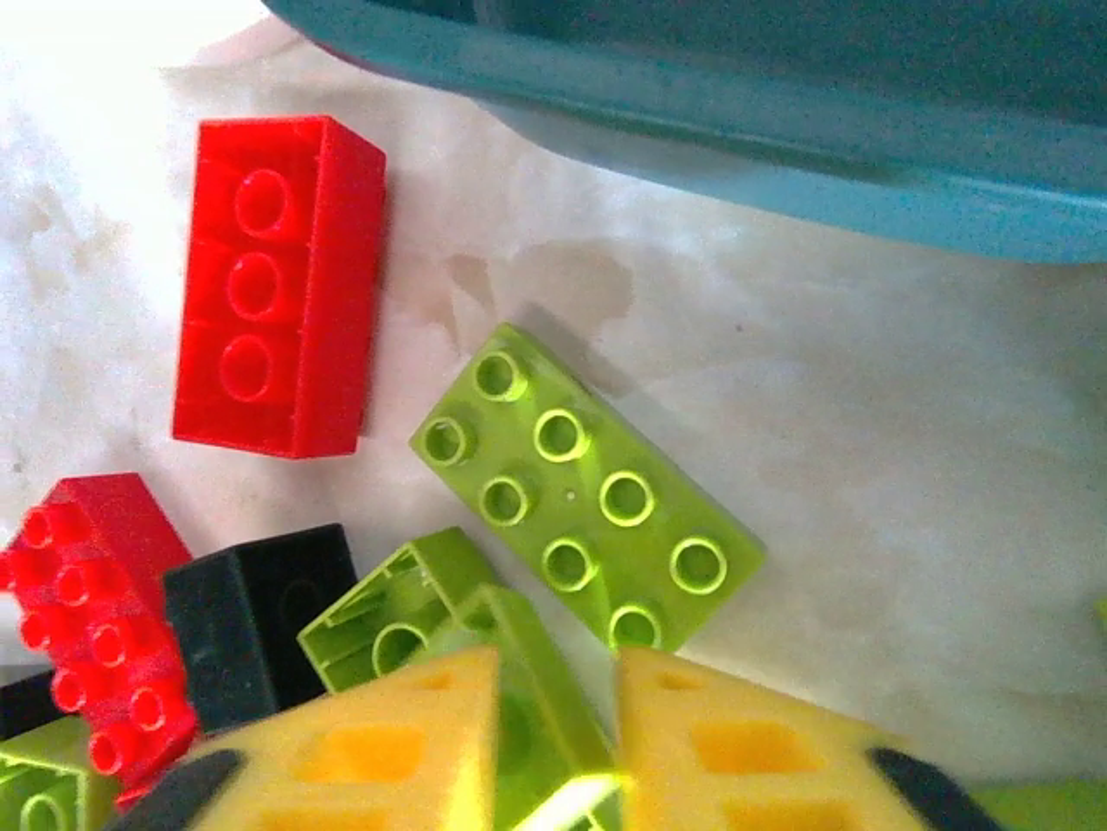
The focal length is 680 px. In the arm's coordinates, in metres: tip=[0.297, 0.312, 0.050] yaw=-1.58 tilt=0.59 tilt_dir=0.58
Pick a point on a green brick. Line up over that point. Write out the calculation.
Green brick: pixel (52, 788)
Where the gripper would land: (558, 680)
Offset right in the image ≈ -0.128 m
Offset up in the image ≈ -0.044 m
Image right, in the arm's axes = (cos(yaw), sin(yaw)) = (cos(-1.58), sin(-1.58)) = (-0.009, -1.000)
Image up, in the arm's axes = (-sin(yaw), cos(yaw)) = (1.000, -0.009)
Move = offset right × image right + offset up × image up = -0.128 × (-0.009, -1.000) + (-0.044) × (1.000, -0.009) = (-0.043, 0.128) m
New position = tip + move = (0.297, 0.312) + (-0.043, 0.128) = (0.254, 0.440) m
Length of the move = √((-0.043)² + 0.128²) = 0.135 m
Lined up to begin with (within 0.02 m)? 0.135 ≥ 0.02, so no
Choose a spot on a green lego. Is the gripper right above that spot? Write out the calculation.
Green lego: pixel (601, 515)
Where the gripper would land: (558, 680)
Offset right in the image ≈ -0.001 m
Offset up in the image ≈ 0.020 m
Image right, in the arm's axes = (cos(yaw), sin(yaw)) = (cos(-1.58), sin(-1.58)) = (-0.009, -1.000)
Image up, in the arm's axes = (-sin(yaw), cos(yaw)) = (1.000, -0.009)
Move = offset right × image right + offset up × image up = -0.001 × (-0.009, -1.000) + 0.020 × (1.000, -0.009) = (0.020, 0.001) m
New position = tip + move = (0.297, 0.312) + (0.020, 0.001) = (0.317, 0.313) m
Length of the move = √(0.020² + 0.001²) = 0.02002 m
Lined up (within 0.02 m)? 0.02002 ≥ 0.02, so no
